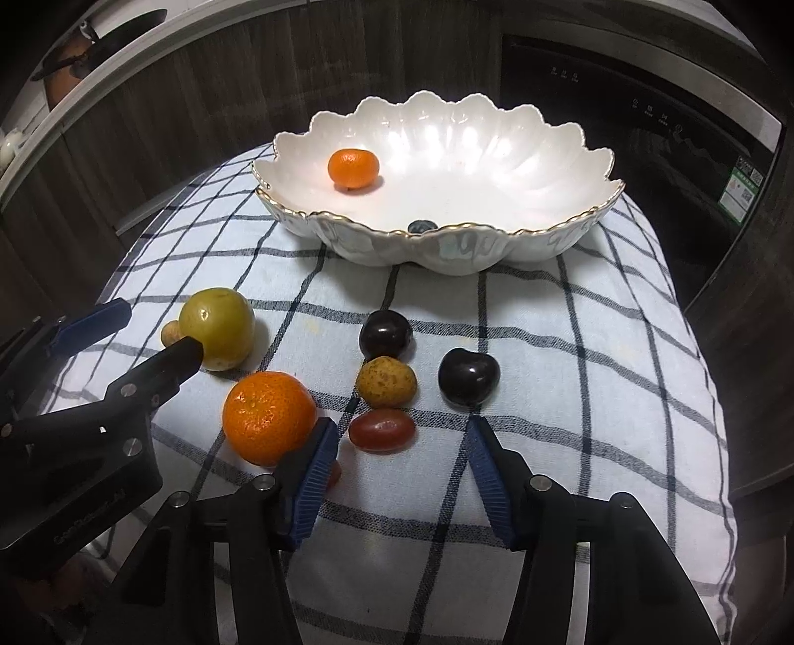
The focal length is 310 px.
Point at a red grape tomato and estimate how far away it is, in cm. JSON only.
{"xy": [381, 430], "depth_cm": 12.9}
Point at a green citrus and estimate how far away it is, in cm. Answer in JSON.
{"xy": [217, 328], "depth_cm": 13.9}
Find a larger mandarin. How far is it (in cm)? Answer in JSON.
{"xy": [269, 418], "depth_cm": 11.4}
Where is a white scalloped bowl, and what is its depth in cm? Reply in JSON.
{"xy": [447, 248], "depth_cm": 13.0}
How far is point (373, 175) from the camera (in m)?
0.239
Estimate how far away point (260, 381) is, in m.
0.124
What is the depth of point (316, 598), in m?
0.096
